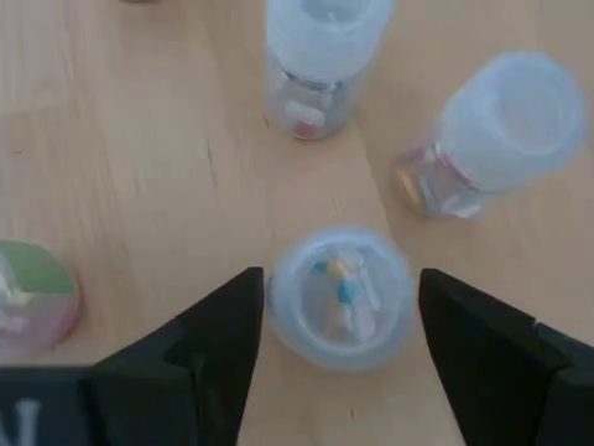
The gap between the jaw tips and the small bottle near (324,32) is about 6.6 cm.
